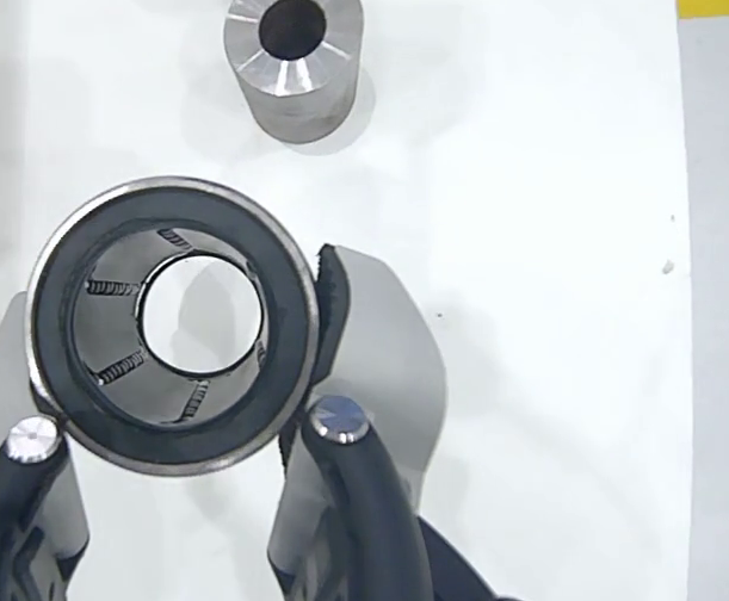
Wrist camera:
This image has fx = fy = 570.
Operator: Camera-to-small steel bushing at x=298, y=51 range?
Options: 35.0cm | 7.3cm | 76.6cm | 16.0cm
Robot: 16.0cm
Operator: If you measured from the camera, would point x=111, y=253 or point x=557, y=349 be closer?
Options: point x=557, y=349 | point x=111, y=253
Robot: point x=111, y=253
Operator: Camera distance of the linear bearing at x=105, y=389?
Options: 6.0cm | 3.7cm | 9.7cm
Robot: 9.7cm
